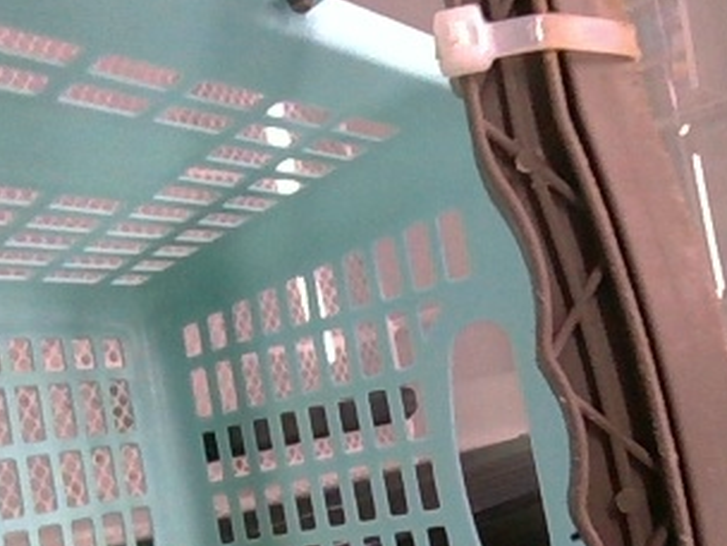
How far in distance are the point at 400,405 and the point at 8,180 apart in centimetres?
15.0

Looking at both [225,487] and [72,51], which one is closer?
[72,51]

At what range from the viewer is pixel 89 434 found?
1.298 ft

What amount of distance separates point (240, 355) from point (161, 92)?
6.23 inches

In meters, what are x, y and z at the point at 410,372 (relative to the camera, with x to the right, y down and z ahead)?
(0.018, 0.037, 0.354)

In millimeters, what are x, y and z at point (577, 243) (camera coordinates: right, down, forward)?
(27, -4, 122)

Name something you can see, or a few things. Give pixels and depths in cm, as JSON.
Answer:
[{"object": "teal basket", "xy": [89, 293], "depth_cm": 40.4}]

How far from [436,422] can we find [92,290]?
15.4cm

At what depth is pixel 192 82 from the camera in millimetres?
271

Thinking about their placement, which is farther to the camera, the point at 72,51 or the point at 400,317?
the point at 400,317

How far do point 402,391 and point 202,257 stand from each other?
0.332 ft

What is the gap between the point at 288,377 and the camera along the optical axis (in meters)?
0.392

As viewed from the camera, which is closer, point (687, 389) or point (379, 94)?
point (687, 389)

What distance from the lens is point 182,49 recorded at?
257 millimetres

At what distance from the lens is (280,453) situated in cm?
39.5

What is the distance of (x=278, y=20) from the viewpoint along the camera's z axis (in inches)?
10.12

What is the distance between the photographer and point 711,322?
119 millimetres

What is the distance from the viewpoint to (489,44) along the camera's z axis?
12.2 cm
